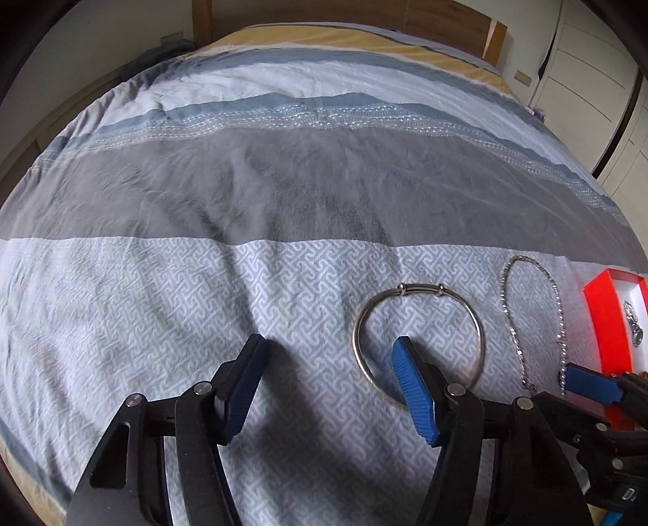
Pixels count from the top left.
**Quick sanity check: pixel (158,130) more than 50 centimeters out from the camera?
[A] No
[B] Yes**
A

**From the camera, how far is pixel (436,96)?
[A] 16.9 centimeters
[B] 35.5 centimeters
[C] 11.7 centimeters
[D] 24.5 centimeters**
B

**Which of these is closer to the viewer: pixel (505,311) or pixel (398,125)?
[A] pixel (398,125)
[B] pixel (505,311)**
B

